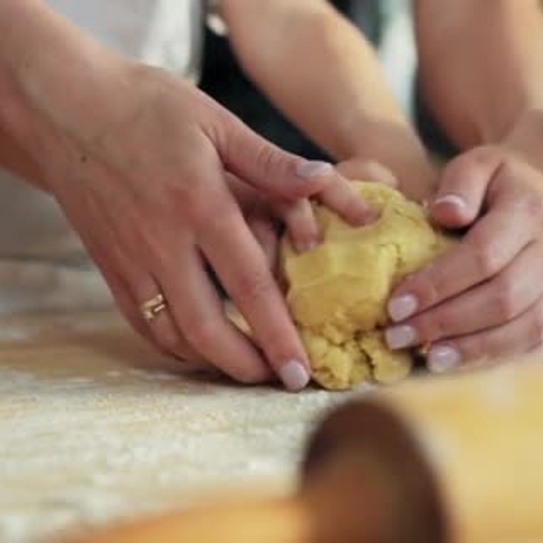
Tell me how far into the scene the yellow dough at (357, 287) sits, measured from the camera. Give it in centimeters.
86.5 cm
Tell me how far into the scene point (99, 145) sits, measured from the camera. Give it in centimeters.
87.6 cm
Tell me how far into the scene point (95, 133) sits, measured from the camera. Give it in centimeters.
87.5 cm
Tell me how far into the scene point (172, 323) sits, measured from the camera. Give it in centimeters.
88.4 cm
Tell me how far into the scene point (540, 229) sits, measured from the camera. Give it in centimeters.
91.0 cm
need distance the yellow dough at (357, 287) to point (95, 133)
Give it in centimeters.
14.6 cm
